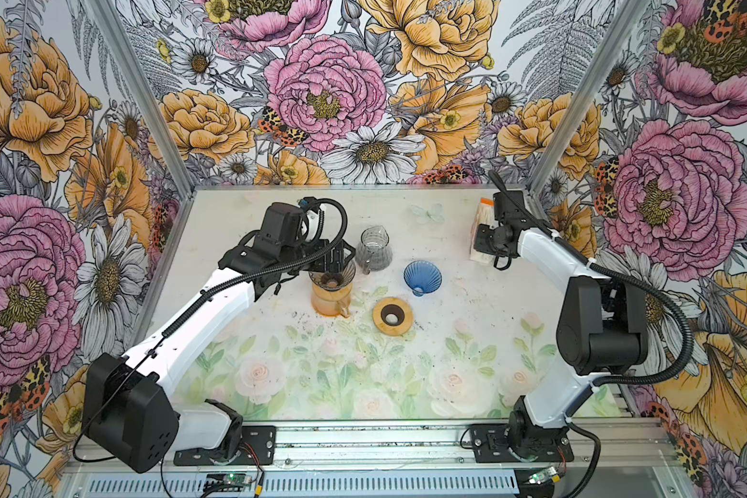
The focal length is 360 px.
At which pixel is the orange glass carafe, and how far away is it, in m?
(325, 302), 0.894 m
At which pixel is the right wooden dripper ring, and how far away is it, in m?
(393, 331), 0.891 m
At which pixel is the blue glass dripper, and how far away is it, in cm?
(421, 277), 97.5 cm
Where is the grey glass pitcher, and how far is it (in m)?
(378, 255), 0.989 m
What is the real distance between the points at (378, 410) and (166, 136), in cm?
95.5
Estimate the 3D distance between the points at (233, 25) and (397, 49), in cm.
40.5
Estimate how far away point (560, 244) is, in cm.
61.1
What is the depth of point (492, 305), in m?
0.963
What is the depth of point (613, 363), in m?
0.498
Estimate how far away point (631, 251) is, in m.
0.862
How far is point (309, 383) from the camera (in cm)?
83.8
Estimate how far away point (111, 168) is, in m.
0.879
